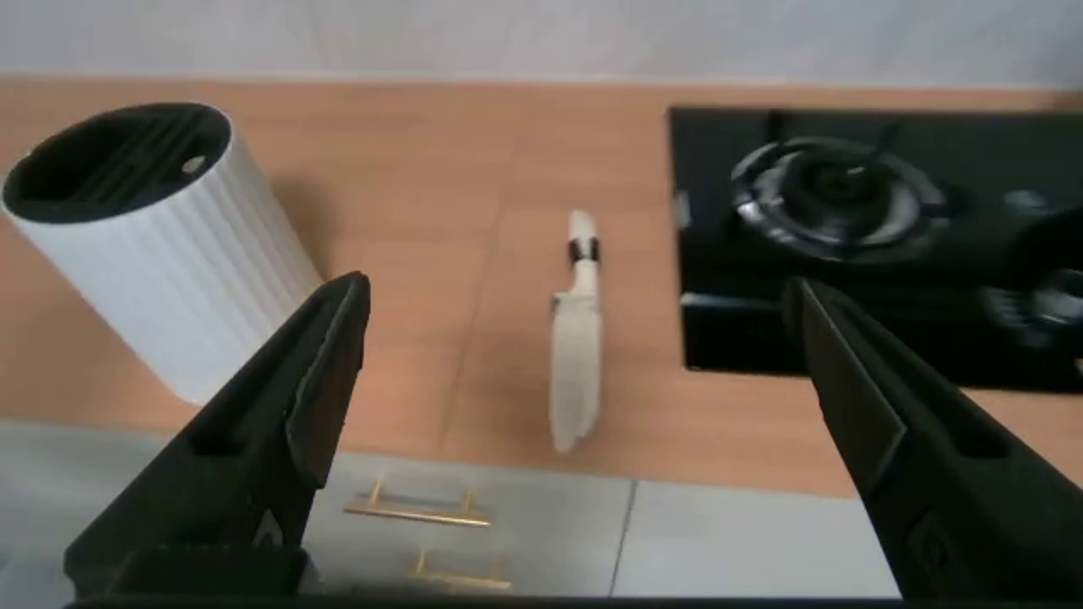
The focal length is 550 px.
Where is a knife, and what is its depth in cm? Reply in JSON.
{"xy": [577, 307], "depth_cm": 49.1}
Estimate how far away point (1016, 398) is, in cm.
44.0
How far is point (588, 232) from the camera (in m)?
0.554
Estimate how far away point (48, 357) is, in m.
0.501
